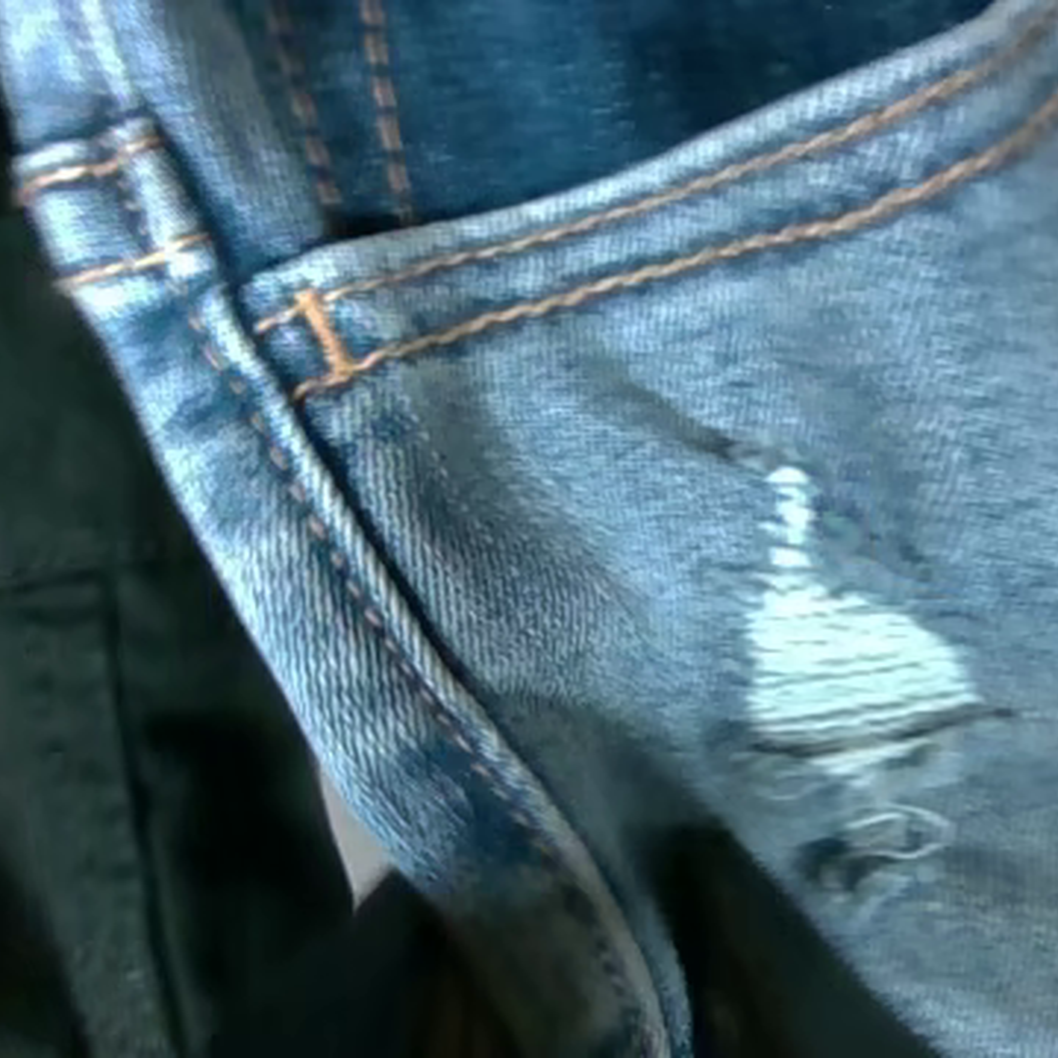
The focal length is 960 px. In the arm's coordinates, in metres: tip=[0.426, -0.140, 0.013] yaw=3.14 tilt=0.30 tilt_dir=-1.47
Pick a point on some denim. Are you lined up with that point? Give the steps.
Denim: pixel (844, 468)
Going straight down, the gripper lands at: (577, 875)
Error right in the picture ≈ 0.023 m
Error up in the picture ≈ 0.041 m
Picture right, in the arm's axes = (cos(yaw), sin(yaw)) = (cos(3.14), sin(3.14)) = (-1.000, 0.002)
Picture up, in the arm's axes = (-sin(yaw), cos(yaw)) = (-0.002, -1.000)
Move = error right · picture right + error up · picture up = 0.023 · (-1.000, 0.002) + 0.041 · (-0.002, -1.000) = (-0.023, -0.041) m
New position = tip + move = (0.426, -0.140) + (-0.023, -0.041) = (0.403, -0.181) m
Length of the move = √((-0.023)² + (-0.041)²) = 0.047 m
Lined up (within 0.02 m)? 0.047 ≥ 0.02, so no
